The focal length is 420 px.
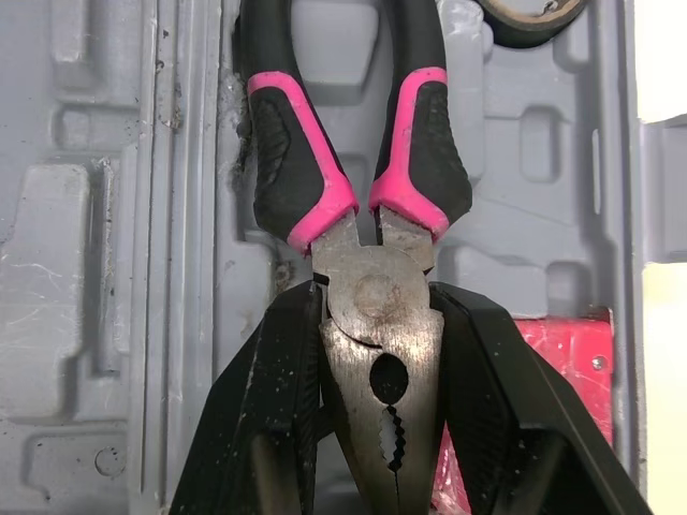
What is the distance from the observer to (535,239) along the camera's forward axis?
0.392ft

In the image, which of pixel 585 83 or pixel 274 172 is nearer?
pixel 274 172

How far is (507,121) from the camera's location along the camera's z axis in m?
0.122

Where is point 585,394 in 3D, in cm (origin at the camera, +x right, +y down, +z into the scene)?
(6.4, 3.5, 11.1)

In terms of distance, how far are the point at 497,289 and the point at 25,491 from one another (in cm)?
12.9

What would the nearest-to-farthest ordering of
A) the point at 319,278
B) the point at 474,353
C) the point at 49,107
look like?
the point at 474,353
the point at 319,278
the point at 49,107

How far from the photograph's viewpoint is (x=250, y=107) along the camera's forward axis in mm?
102

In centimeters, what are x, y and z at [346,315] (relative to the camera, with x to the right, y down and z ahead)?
(0.1, 1.1, 8.3)

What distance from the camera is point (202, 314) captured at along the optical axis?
10.7 centimetres

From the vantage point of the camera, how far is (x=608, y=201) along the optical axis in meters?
0.119

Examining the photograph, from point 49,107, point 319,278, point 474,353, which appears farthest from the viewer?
point 49,107

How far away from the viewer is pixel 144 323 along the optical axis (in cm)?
10.4

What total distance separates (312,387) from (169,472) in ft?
0.187

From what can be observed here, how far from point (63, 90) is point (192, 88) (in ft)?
0.114

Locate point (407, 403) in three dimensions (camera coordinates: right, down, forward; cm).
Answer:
(1.2, 2.7, 7.9)

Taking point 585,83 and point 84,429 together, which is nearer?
point 84,429

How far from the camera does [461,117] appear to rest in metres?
0.117

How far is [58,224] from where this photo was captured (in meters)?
0.102

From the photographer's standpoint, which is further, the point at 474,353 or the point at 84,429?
the point at 84,429

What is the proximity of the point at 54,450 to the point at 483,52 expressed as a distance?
0.155m

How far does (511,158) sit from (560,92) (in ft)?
0.087

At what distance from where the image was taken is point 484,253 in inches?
4.55

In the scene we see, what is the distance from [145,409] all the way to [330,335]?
5.3 centimetres
